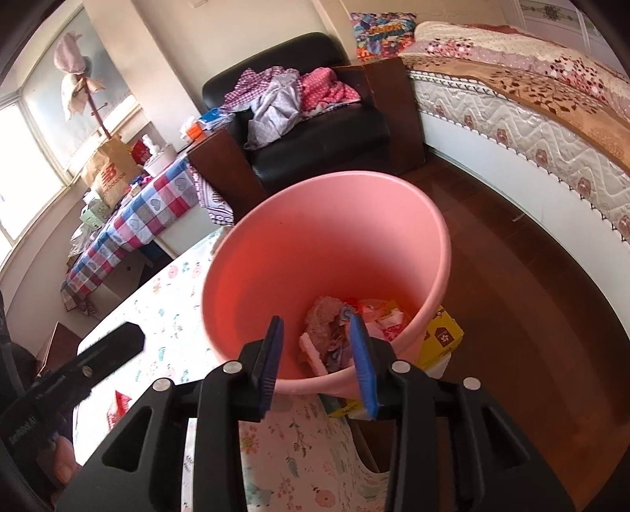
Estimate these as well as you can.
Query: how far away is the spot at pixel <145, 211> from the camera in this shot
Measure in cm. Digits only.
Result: 83.0
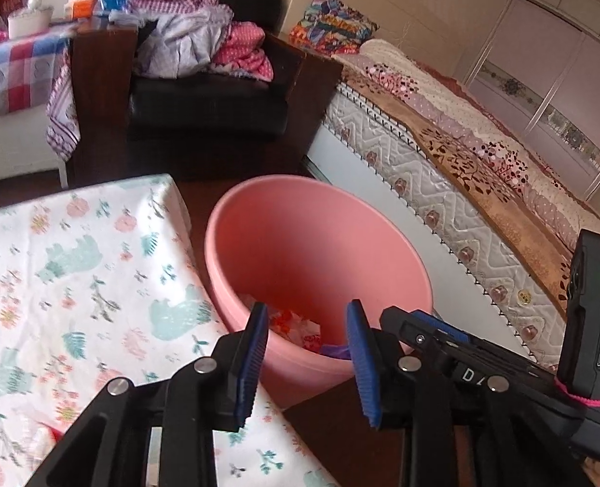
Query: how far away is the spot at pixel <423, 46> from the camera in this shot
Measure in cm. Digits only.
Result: 172.5
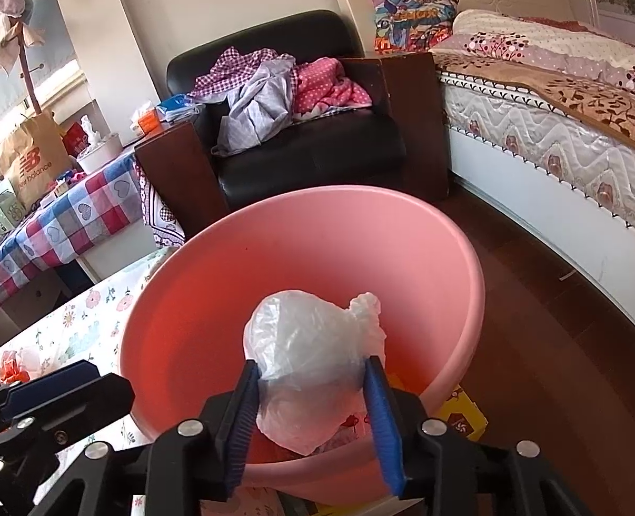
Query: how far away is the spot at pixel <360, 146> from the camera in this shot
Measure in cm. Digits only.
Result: 89.5
